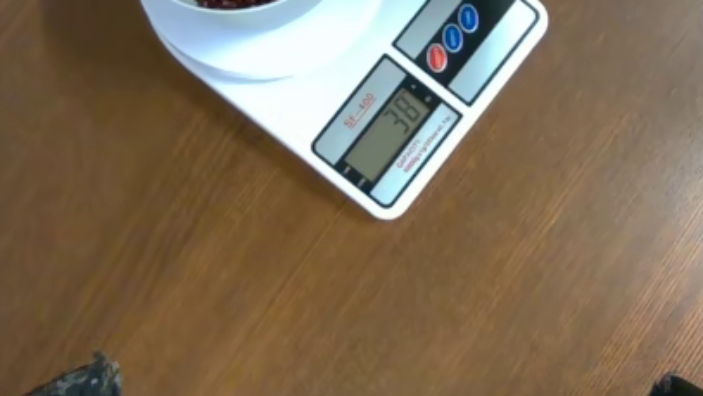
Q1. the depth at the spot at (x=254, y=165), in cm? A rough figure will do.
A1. 34 centimeters

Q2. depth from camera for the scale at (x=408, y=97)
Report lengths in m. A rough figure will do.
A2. 0.31 meters

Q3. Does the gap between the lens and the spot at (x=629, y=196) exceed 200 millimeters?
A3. yes

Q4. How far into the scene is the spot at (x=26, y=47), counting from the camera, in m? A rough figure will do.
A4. 0.37 meters

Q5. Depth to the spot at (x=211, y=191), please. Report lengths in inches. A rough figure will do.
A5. 13 inches

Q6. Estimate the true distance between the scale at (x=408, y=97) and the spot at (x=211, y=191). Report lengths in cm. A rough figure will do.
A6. 13 centimeters

